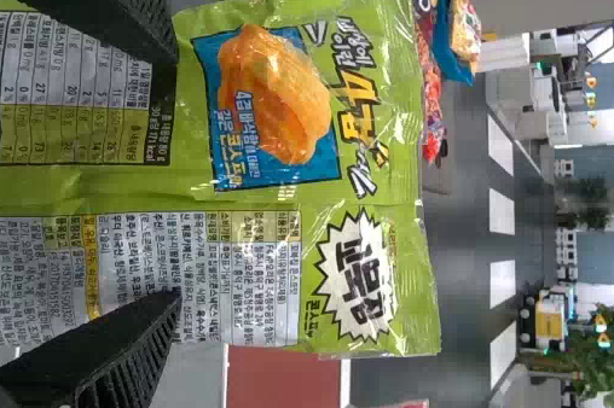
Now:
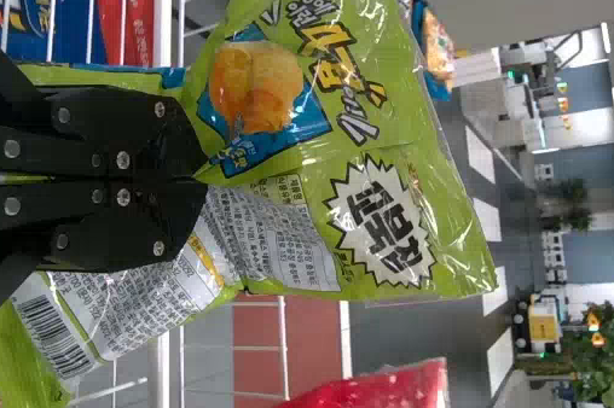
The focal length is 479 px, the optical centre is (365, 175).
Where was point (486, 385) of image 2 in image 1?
[486, 377]
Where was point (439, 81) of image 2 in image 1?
[463, 62]
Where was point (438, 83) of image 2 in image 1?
[462, 65]
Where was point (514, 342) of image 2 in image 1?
[518, 336]
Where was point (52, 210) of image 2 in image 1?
on the gripper
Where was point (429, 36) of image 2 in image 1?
[457, 13]
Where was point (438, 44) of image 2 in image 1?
[465, 21]
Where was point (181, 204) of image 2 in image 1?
moved
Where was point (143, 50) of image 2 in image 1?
out of view
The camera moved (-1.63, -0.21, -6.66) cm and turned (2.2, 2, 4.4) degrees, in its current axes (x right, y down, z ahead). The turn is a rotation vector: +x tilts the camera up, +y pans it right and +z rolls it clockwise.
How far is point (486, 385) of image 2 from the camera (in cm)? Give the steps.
In image 1: (486, 377)
Lens distortion: small
Corrected for the turn = (486, 377) rotated by (-2.2, -2, -4.4) degrees = (486, 388)
Shift in y = 388 - 385 = 3 px, too small to triangulate
Estimated depth ≈ 524.6 cm
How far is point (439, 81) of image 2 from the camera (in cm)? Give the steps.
In image 1: (463, 62)
Lens distortion: small
Corrected for the turn = (463, 62) rotated by (-2.2, -2, -4.4) degrees = (437, 75)
Shift in y = 75 - 81 = -6 px, too small to triangulate
Estimated depth ≈ 152.0 cm
